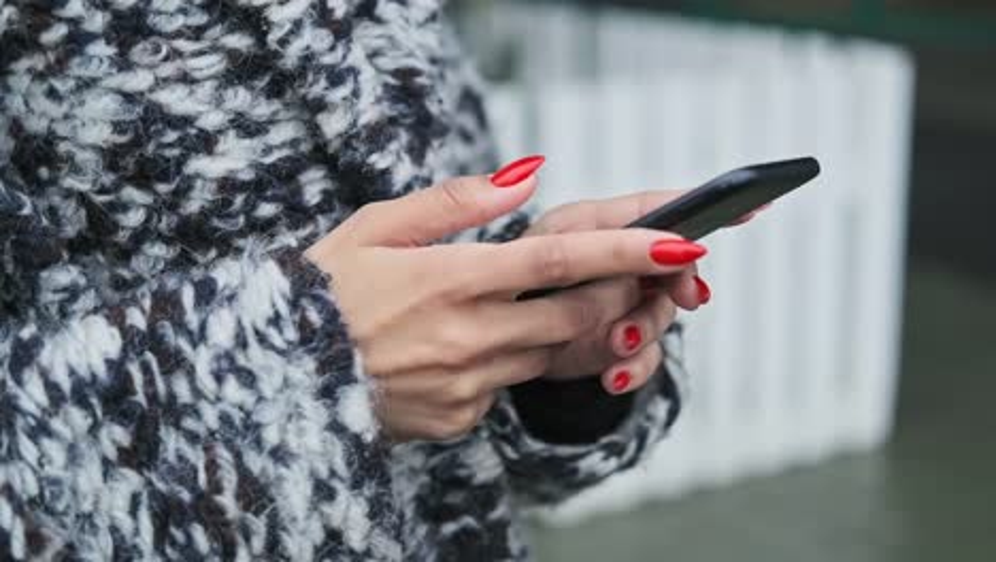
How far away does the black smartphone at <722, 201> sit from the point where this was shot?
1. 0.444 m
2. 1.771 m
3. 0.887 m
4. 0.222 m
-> 3
